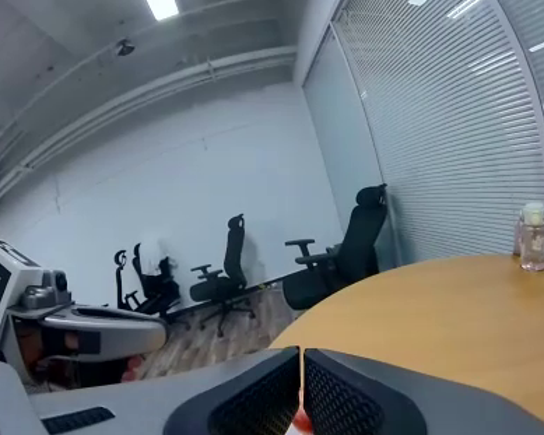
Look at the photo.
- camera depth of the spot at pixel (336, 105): 1.8 m
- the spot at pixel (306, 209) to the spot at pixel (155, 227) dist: 2.0 m
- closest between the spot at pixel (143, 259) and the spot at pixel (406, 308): the spot at pixel (406, 308)
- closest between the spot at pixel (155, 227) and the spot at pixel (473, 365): the spot at pixel (473, 365)
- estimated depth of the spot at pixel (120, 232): 2.7 m
